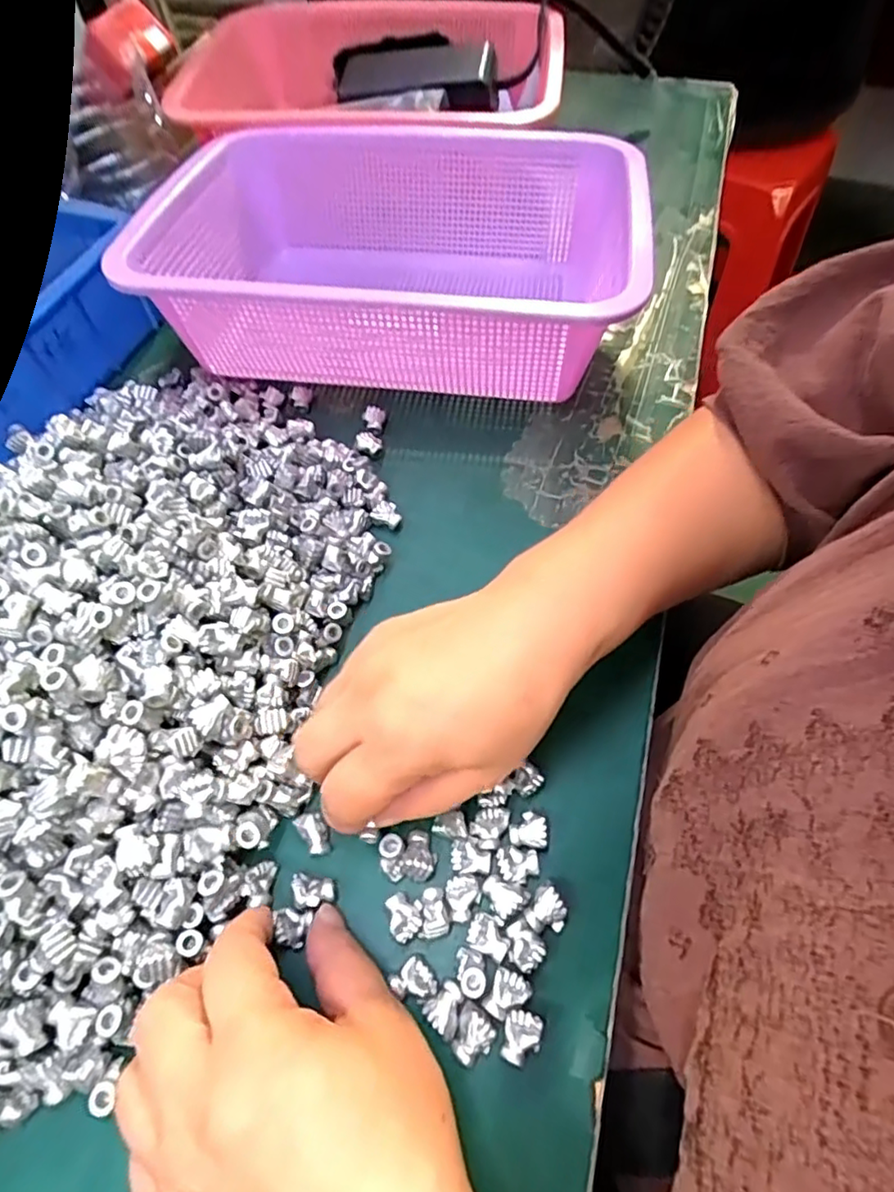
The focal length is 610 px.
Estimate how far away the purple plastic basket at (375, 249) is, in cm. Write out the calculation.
Opposite edges: (104, 252), (653, 273)
Physical size ≈ 36.2 cm
Apparent size = √((653 − 104)² + (273 − 252)²) = 549 px
Depth = focal length × physical size ÷ apparent size = 610 × 36.2 ÷ 549 = 40.2 cm
